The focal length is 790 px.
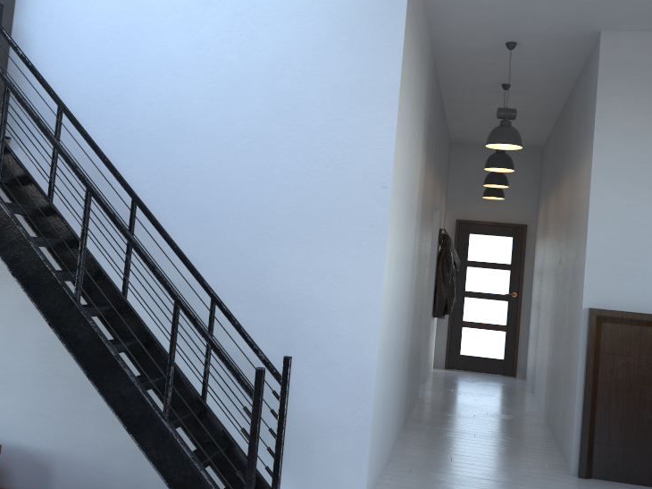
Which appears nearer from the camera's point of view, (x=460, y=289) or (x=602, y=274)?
(x=602, y=274)

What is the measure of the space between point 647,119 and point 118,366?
4.23 metres

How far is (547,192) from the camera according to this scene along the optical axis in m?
10.0

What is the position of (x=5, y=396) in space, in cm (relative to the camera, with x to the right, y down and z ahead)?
(-205, 97, 504)

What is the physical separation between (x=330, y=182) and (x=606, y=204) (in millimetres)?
2411

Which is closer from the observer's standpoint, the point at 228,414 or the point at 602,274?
the point at 228,414

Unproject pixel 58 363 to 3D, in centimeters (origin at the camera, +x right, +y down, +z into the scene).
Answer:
(-169, 75, 498)

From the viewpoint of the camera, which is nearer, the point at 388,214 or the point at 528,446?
the point at 388,214

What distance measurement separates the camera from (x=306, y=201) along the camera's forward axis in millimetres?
4722

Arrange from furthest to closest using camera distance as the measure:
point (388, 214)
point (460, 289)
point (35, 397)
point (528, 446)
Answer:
point (460, 289), point (528, 446), point (35, 397), point (388, 214)

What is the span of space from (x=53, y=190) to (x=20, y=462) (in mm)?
1744

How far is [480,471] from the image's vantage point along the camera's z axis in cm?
574

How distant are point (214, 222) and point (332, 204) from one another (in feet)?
2.43

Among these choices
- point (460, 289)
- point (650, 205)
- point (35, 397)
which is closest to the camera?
point (35, 397)

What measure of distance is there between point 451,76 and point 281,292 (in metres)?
3.91

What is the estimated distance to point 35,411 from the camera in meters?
4.99

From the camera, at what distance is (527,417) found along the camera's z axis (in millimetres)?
8234

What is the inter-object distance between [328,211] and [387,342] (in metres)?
0.99

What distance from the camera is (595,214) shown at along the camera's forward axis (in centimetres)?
596

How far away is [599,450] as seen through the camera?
5.86 metres

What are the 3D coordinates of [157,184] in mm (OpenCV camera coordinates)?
(-1054, -374, 4905)

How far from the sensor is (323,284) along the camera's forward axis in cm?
468

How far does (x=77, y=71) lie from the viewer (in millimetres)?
5041
